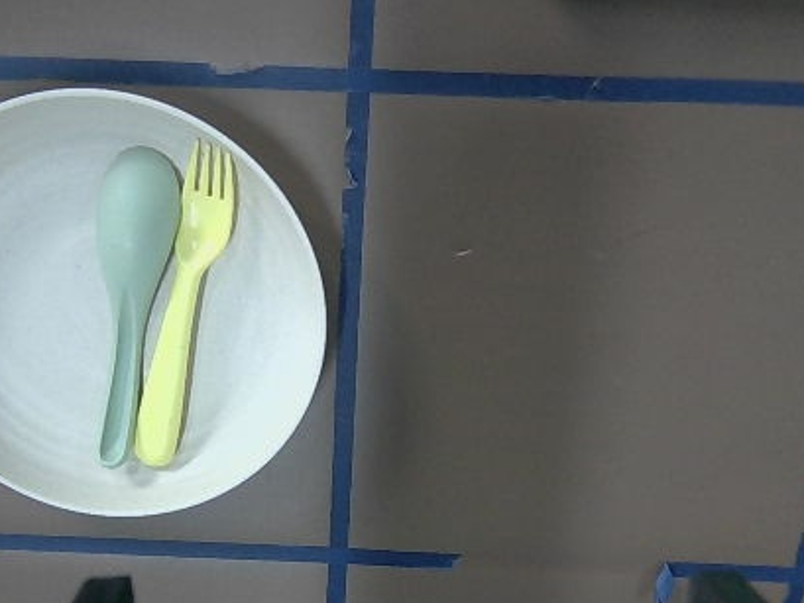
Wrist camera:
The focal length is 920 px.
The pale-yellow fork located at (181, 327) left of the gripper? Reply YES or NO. YES
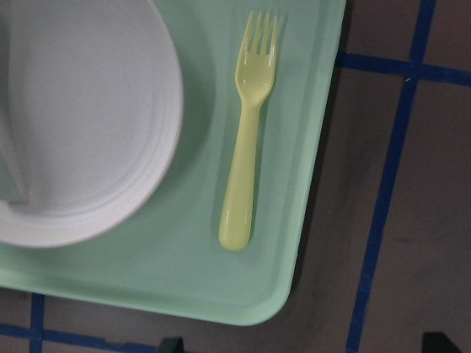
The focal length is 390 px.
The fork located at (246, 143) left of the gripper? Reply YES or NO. YES
